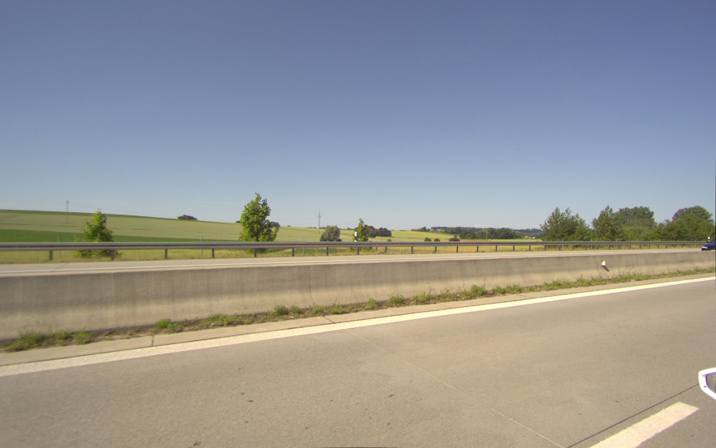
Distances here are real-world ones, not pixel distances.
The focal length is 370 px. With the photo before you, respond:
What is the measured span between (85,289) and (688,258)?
19.9m

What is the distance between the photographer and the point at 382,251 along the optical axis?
22.1 meters

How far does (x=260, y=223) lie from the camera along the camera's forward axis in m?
23.7

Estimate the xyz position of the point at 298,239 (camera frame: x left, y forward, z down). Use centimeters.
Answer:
(332, 1974, 66)

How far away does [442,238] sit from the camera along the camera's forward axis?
28137 millimetres

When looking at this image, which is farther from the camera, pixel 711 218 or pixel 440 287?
pixel 711 218

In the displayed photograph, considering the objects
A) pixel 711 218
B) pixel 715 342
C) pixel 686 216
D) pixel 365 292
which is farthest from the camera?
pixel 711 218

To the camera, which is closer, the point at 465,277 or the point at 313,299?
the point at 313,299

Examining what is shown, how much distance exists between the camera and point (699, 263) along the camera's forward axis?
15.2m

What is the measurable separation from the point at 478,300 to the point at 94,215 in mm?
22253

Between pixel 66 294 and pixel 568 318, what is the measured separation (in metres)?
7.54

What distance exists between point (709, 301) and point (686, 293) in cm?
113

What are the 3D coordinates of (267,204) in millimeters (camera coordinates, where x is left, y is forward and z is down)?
(6174, 24228, -1420)

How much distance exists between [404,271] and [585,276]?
6.57 m

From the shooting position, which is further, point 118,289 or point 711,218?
point 711,218

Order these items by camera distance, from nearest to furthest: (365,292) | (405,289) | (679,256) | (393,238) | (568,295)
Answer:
(365,292) < (405,289) < (568,295) < (679,256) < (393,238)

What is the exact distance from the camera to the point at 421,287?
25.5ft

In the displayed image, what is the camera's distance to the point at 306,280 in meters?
6.59

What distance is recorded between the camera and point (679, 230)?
53.9m

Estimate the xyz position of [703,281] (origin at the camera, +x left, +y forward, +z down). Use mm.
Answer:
(-10292, 11010, 1578)

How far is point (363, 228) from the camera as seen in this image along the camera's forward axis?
100 ft

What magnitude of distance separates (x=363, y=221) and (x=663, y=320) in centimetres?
2468

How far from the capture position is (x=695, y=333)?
539 centimetres
